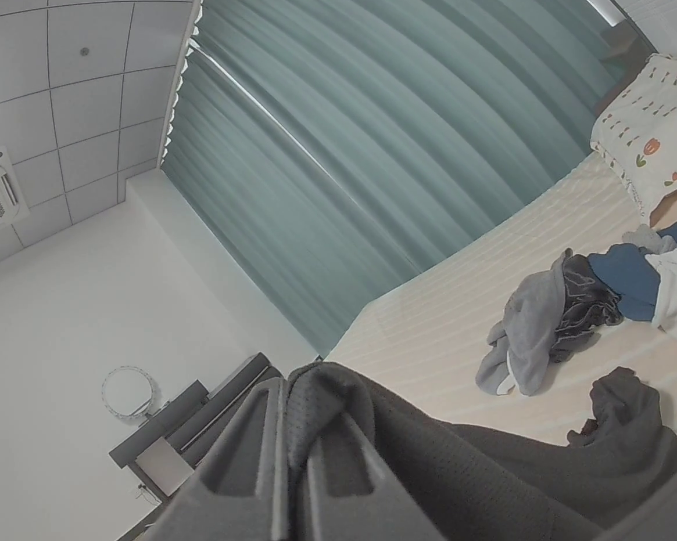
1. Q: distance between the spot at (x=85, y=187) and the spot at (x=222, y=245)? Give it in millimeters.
1582mm
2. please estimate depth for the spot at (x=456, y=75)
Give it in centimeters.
128.1cm
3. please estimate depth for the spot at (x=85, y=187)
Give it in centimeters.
221.9cm
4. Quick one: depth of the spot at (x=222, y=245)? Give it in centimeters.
309.5cm
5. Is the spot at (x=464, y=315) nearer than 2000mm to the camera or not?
yes
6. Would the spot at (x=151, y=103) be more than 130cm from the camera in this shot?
yes
